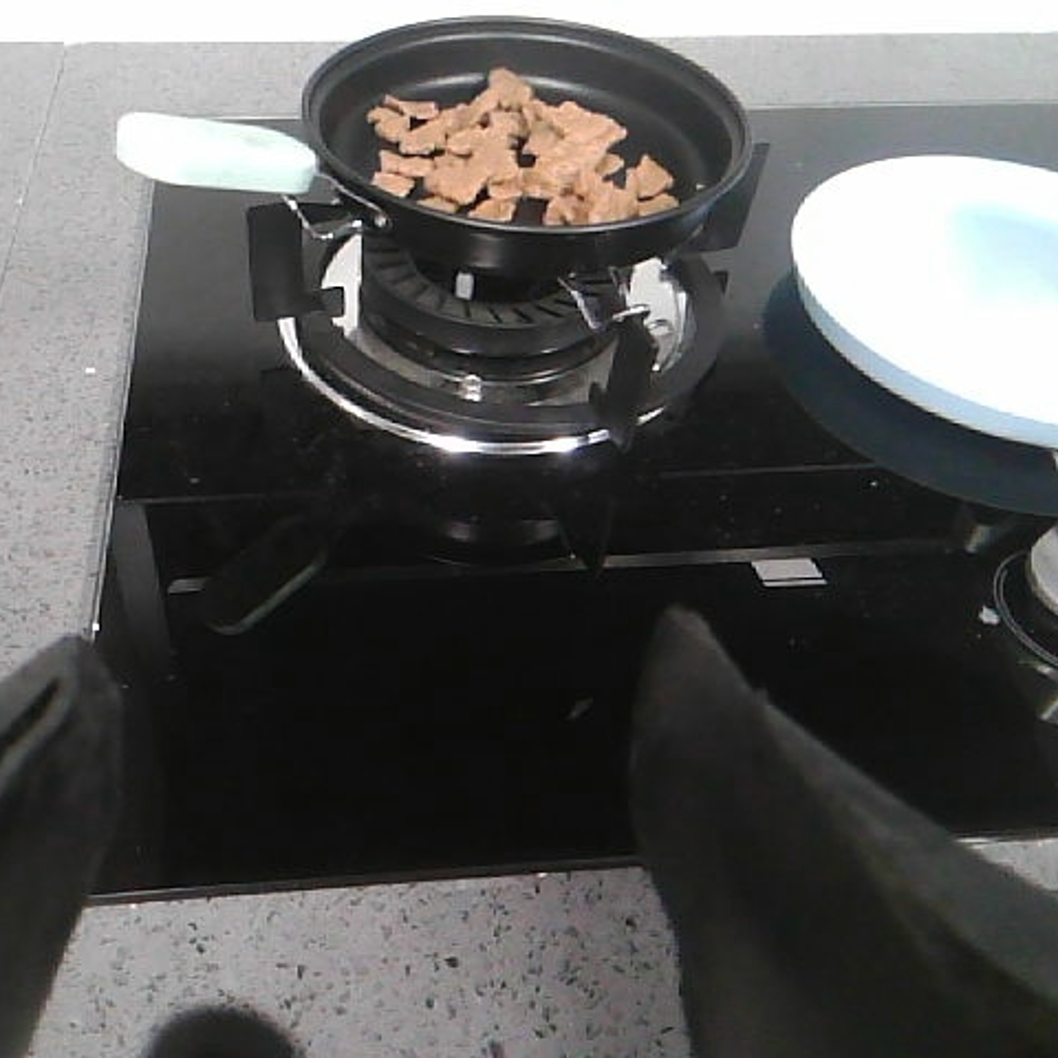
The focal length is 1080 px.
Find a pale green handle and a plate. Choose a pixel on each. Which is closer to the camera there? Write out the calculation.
Pale green handle: pixel (195, 153), depth ≈ 31.6 cm
Plate: pixel (951, 274), depth ≈ 47.1 cm
Compare the depths: 31.6 < 47.1
Closer: pale green handle
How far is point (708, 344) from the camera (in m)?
0.43
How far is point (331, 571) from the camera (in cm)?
35.9
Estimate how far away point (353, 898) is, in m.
0.28
